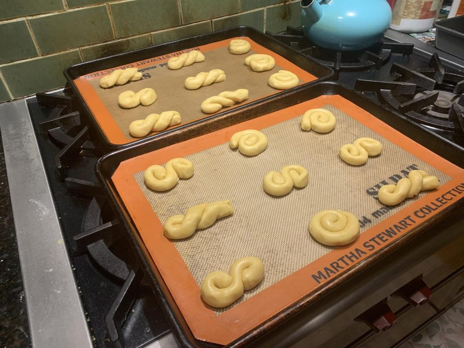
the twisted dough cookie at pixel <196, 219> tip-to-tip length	91 millimetres
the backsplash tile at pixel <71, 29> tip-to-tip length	135 millimetres
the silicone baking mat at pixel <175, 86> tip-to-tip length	395 millimetres
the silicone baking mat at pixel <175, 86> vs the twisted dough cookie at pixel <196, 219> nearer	the twisted dough cookie
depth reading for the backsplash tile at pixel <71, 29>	837 millimetres
